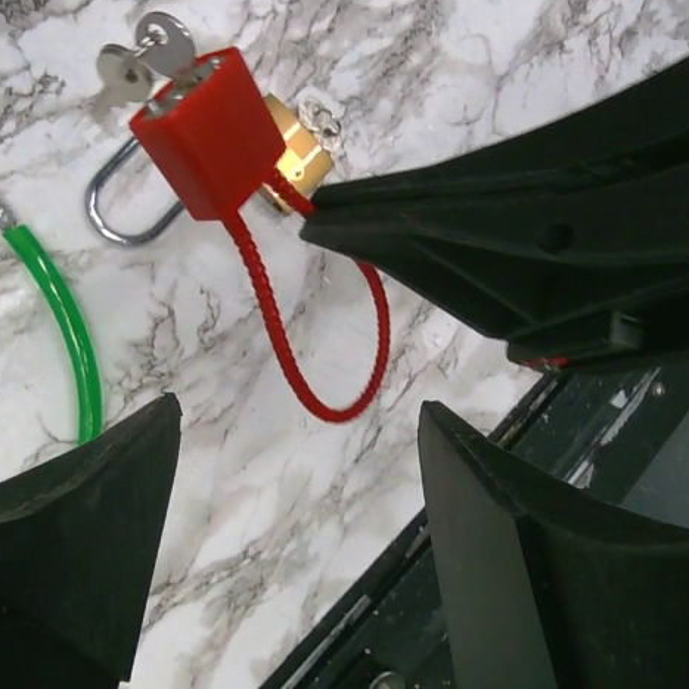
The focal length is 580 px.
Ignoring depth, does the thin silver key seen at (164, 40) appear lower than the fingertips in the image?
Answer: no
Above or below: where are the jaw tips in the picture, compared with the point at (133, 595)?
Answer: above
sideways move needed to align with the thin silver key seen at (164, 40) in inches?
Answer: left 1.3
